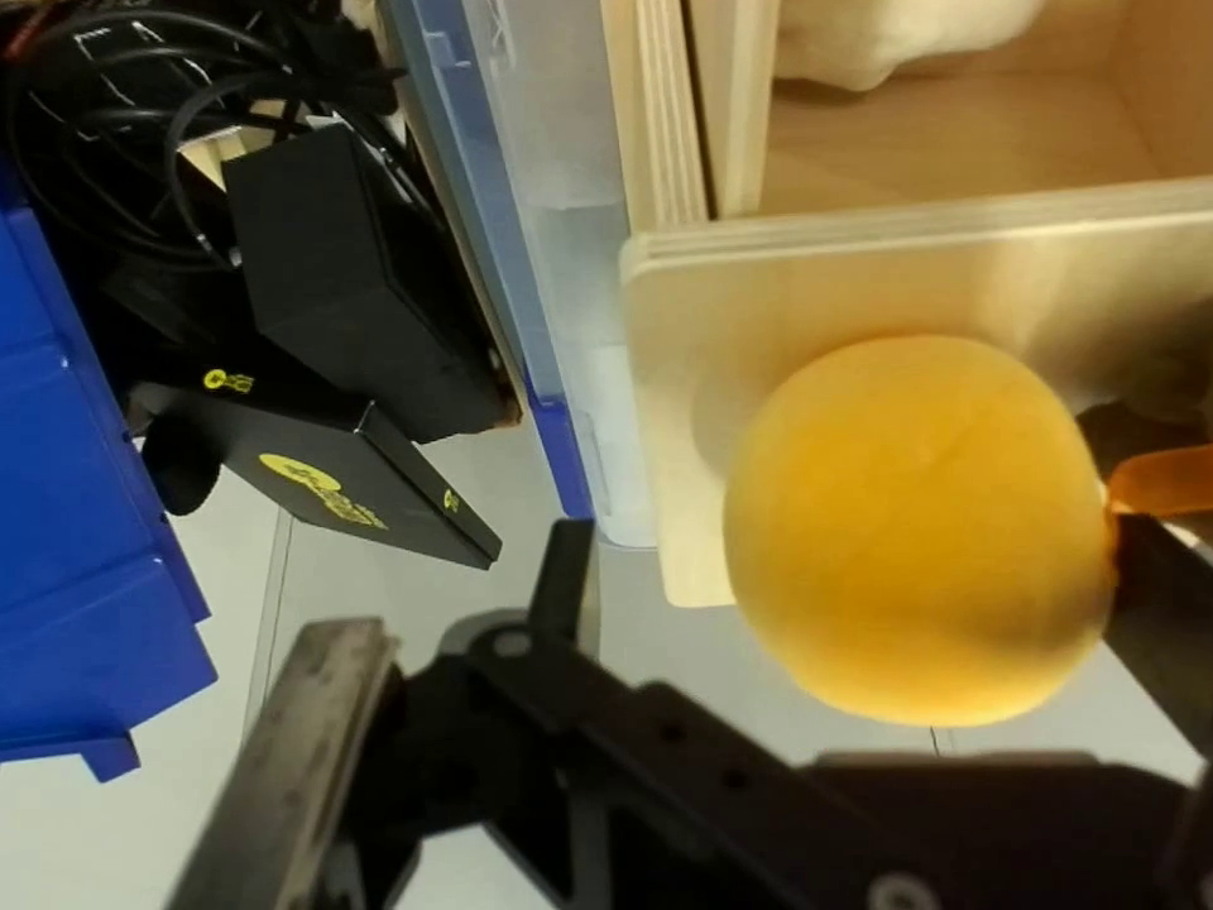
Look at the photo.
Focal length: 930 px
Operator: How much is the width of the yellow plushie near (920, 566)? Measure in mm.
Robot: 62
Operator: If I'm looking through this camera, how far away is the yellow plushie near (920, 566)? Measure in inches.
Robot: 5.7
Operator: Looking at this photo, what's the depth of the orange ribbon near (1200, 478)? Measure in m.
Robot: 0.155
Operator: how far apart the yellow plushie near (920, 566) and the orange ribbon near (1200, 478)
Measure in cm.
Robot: 5.3
